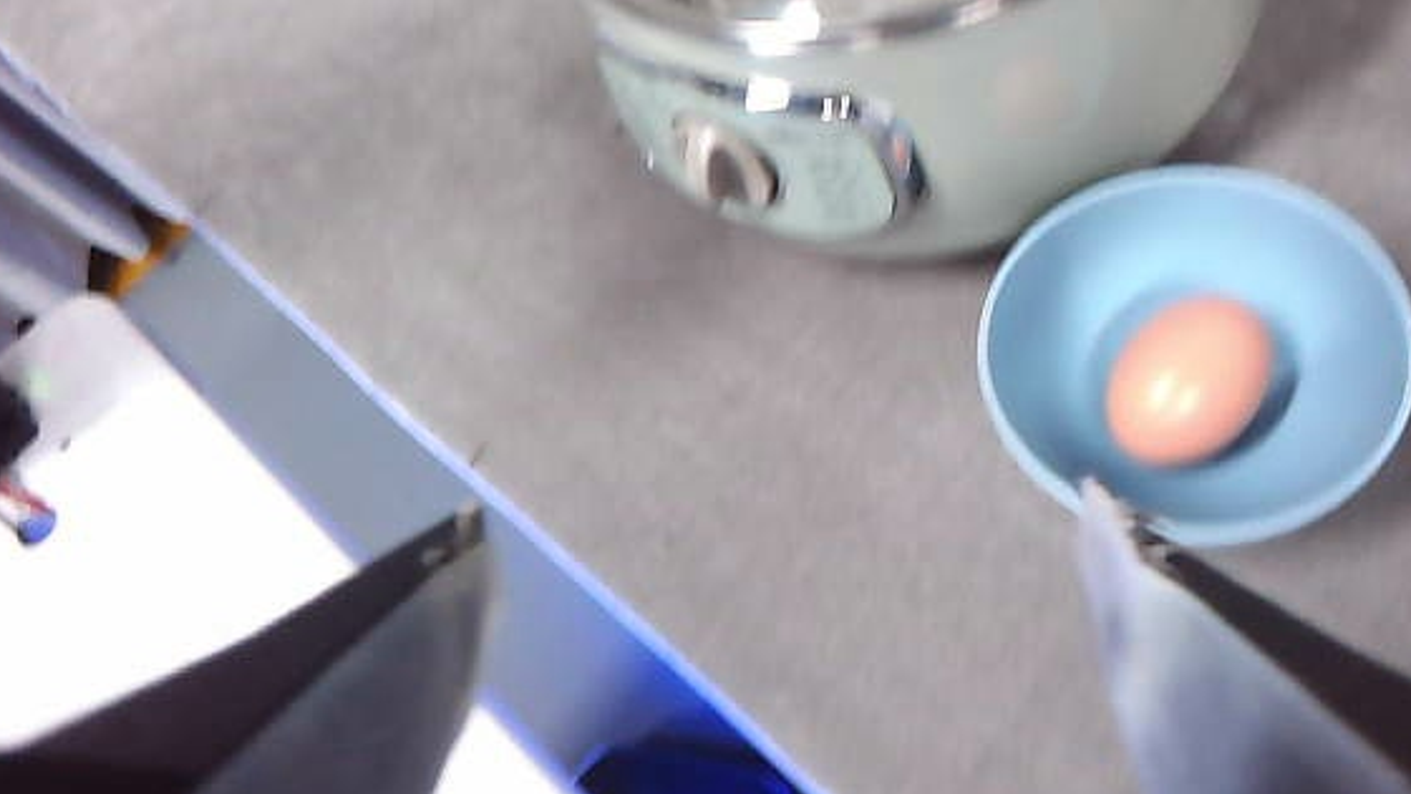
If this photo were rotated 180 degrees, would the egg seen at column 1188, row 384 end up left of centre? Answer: Yes.
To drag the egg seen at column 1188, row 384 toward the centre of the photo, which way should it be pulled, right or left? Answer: Left.
